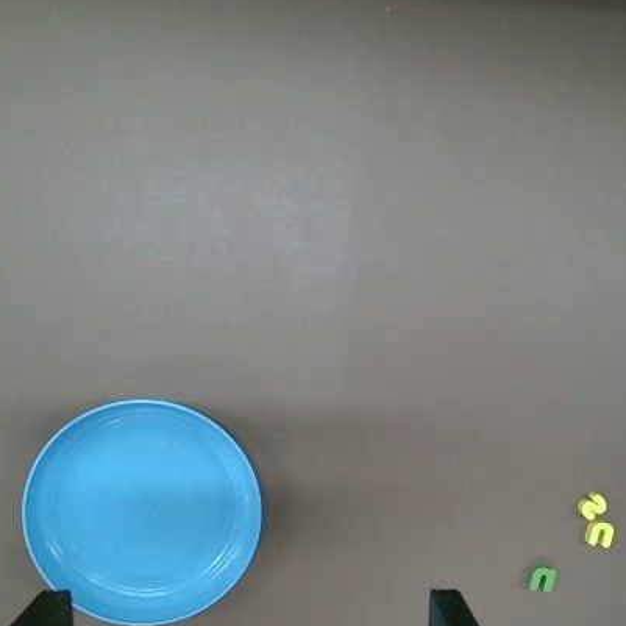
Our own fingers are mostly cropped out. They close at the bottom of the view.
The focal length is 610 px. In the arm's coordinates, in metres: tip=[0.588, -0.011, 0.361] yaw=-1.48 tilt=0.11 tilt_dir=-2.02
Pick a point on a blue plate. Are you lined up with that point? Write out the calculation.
Blue plate: pixel (142, 512)
Spot straight below the gripper: (238, 385)
Error right in the picture ≈ -0.087 m
Error up in the picture ≈ -0.109 m
Picture right, in the arm's axes = (cos(yaw), sin(yaw)) = (cos(-1.48), sin(-1.48)) = (0.091, -0.996)
Picture up, in the arm's axes = (-sin(yaw), cos(yaw)) = (0.996, 0.091)
Move = error right * picture right + error up * picture up = -0.087 * (0.091, -0.996) + (-0.109) * (0.996, 0.091) = (-0.116, 0.077) m
Target = tip + move = (0.588, -0.011) + (-0.116, 0.077) = (0.472, 0.066) m
Length of the move = sqrt((-0.116)^2 + 0.077^2) = 0.139 m
Lined up (within 0.02 m)? 0.139 >= 0.02, so no
